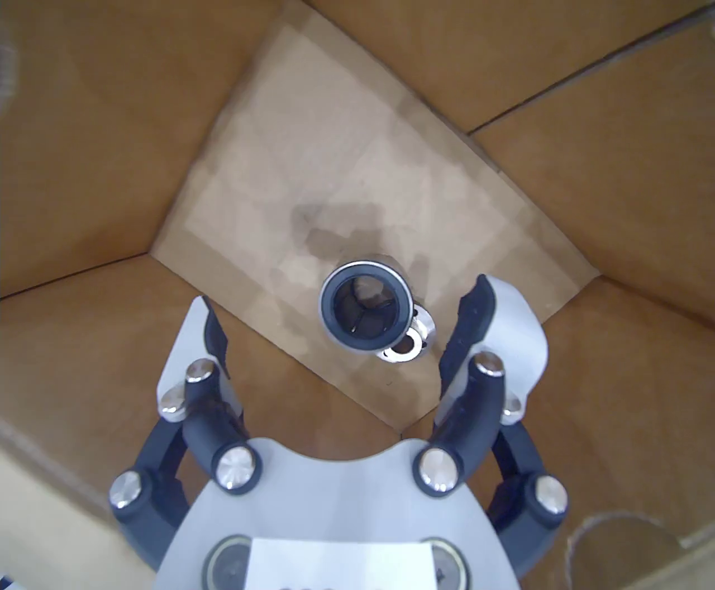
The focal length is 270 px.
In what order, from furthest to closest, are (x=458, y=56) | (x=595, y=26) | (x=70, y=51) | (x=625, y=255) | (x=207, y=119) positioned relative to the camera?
(x=207, y=119) > (x=625, y=255) > (x=458, y=56) > (x=70, y=51) > (x=595, y=26)

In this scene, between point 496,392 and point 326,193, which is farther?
point 326,193

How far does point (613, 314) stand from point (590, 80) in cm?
16.2

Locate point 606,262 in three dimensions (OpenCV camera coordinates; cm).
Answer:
(17.7, -1.4, 16.6)

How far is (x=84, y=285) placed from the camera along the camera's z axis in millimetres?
162

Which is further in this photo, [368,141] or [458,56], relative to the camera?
[368,141]

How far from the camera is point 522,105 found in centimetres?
10.7

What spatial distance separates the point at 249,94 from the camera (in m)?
0.175

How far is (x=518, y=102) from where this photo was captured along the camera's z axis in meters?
0.108

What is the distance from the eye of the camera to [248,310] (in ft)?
0.752

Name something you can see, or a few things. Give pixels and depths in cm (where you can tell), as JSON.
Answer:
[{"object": "box", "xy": [100, 140], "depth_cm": 11.8}, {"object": "upright metal cylinder", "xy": [366, 313]}]

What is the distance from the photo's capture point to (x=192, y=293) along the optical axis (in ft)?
0.725

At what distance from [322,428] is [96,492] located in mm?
136

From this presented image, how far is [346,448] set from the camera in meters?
0.204

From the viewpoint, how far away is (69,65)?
0.085m

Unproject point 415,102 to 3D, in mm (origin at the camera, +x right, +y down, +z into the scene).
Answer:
(46, -117, 167)

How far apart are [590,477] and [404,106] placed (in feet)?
0.775

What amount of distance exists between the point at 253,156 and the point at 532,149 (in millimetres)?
173
